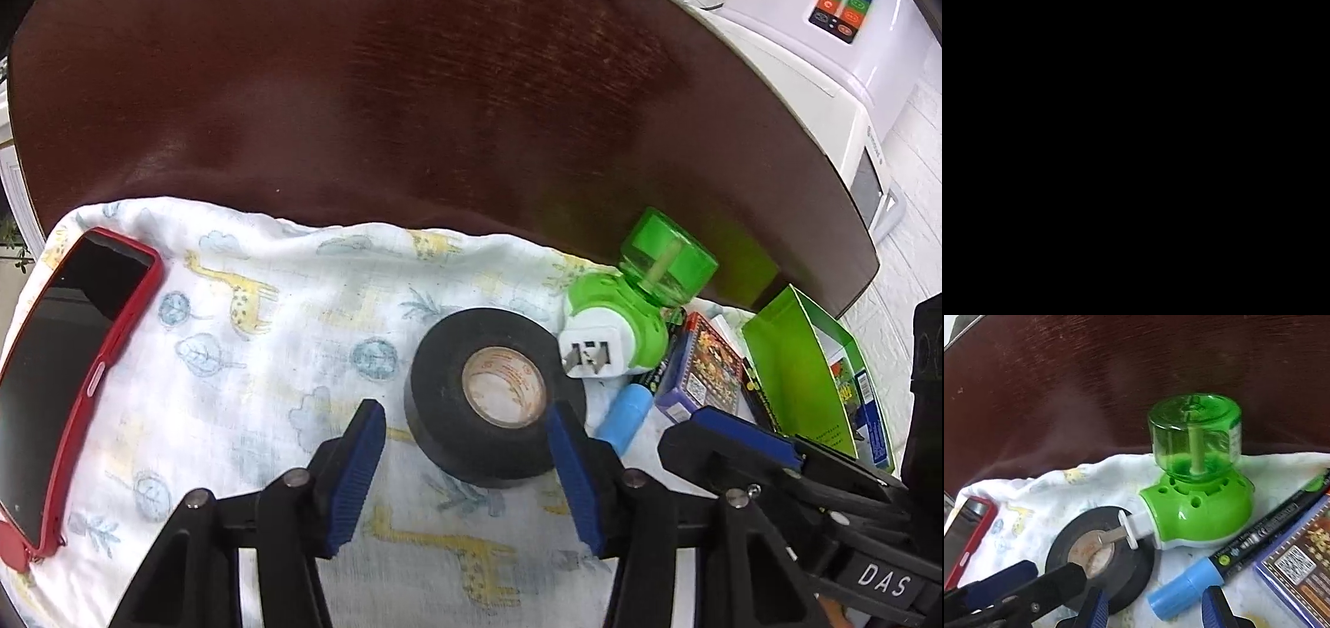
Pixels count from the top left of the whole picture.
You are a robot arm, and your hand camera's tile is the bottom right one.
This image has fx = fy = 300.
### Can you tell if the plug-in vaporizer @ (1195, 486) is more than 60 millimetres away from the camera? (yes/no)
Yes

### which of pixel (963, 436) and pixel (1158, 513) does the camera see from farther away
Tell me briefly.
Of pixel (963, 436) and pixel (1158, 513), the camera is farther from pixel (963, 436).

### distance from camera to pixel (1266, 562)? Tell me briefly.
The distance from the camera to pixel (1266, 562) is 131 millimetres.

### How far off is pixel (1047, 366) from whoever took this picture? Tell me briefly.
Pixel (1047, 366) appears at a camera distance of 174 millimetres.

